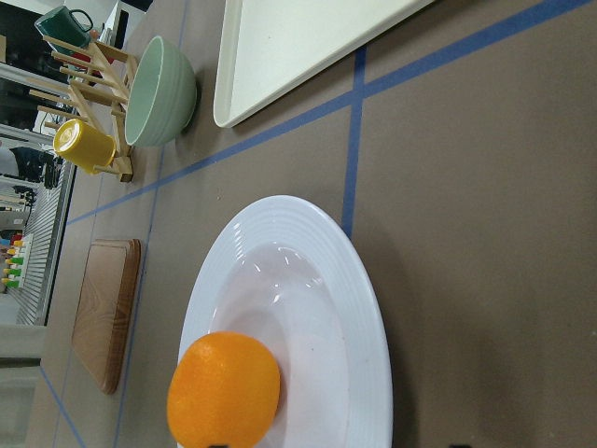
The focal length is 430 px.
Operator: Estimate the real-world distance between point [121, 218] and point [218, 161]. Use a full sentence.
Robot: The distance of point [121, 218] from point [218, 161] is about 366 mm.
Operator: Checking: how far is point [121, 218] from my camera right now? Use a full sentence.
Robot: The depth at point [121, 218] is 729 mm.
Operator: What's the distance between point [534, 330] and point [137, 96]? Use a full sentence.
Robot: Measured in 3D, the distance from point [534, 330] to point [137, 96] is 553 mm.
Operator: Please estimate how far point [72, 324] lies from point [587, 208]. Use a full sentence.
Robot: distance from point [72, 324] to point [587, 208] is roughly 980 mm
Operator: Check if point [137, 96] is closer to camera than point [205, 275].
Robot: no
